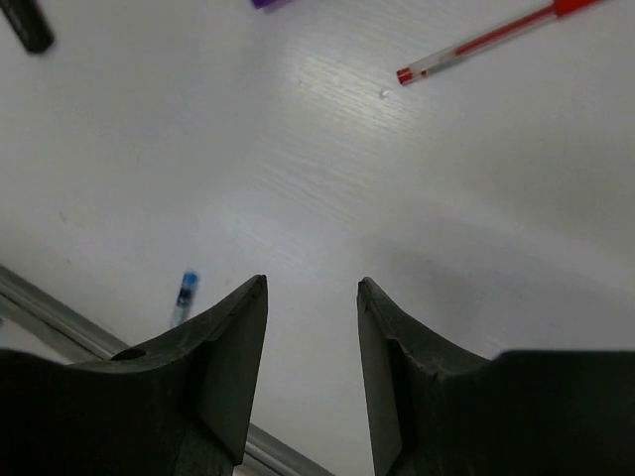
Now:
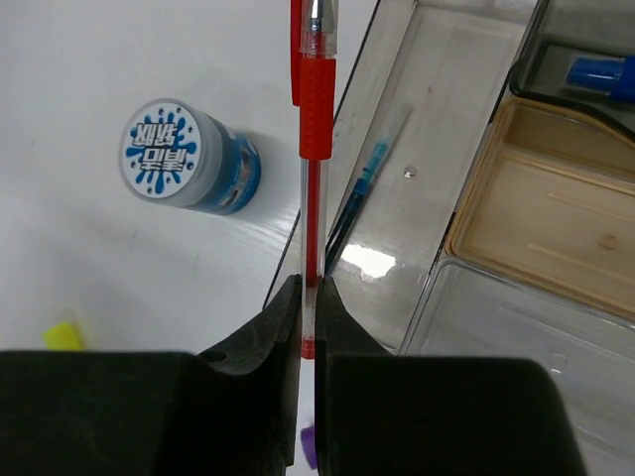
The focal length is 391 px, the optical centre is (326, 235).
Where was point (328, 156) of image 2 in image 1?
moved
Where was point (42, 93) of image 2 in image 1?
out of view
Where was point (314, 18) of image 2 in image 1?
out of view
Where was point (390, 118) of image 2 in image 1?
out of view
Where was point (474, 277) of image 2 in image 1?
out of view
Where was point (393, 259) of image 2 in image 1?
out of view
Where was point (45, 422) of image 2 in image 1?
on the gripper
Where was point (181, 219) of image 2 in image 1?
out of view
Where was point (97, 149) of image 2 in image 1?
out of view
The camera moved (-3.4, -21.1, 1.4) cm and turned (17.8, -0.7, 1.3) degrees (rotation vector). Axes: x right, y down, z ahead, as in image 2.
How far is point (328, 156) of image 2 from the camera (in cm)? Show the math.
Match in image 1: it moved, so can't triangulate
Depth by eye: about 11.9 cm
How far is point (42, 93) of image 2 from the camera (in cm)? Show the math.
Match in image 1: out of view, so can't triangulate
Depth by eye: about 36.3 cm
